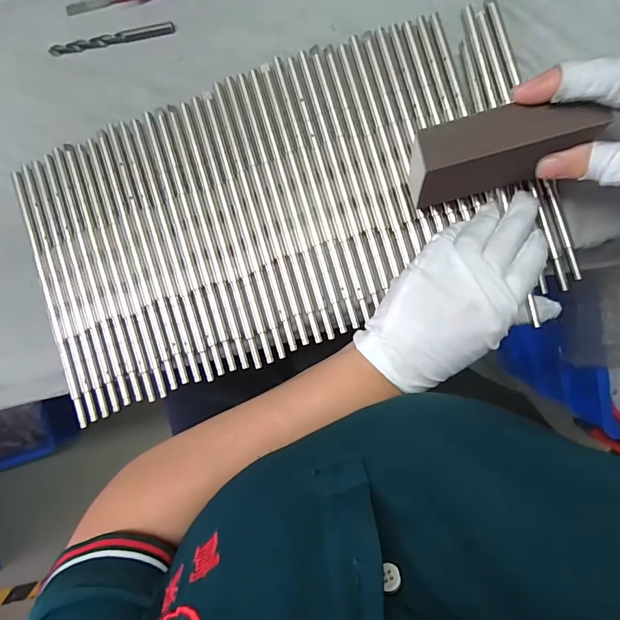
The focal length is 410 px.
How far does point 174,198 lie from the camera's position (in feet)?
1.050

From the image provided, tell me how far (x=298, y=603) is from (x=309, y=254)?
0.217m

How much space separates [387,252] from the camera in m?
0.304

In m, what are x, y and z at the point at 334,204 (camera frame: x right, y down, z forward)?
(0.019, -0.079, 0.307)

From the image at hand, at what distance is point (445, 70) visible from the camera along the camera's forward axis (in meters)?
0.299

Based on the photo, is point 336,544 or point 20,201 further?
point 20,201

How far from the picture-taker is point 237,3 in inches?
12.54

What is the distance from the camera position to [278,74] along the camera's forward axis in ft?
1.020

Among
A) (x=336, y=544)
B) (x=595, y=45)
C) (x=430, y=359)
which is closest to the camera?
(x=336, y=544)

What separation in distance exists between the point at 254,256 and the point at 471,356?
6.68 inches

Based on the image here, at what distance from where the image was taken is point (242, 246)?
314mm

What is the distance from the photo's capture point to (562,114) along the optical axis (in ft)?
0.708

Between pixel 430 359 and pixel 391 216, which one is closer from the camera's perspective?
pixel 430 359

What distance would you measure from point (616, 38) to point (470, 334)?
23.6 cm

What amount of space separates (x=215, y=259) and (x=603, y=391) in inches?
23.51

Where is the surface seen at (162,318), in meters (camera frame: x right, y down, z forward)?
(-0.116, 0.007, 0.321)

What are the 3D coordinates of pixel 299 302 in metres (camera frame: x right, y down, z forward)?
(-0.008, -0.005, 0.311)

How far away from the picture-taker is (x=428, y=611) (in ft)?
0.511

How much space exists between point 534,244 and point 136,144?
305 millimetres

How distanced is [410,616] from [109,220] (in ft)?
1.055

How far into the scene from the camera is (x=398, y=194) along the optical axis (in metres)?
0.301

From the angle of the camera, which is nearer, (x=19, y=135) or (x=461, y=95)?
(x=461, y=95)

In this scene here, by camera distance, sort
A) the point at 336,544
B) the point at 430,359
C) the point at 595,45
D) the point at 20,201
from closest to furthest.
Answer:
1. the point at 336,544
2. the point at 430,359
3. the point at 595,45
4. the point at 20,201
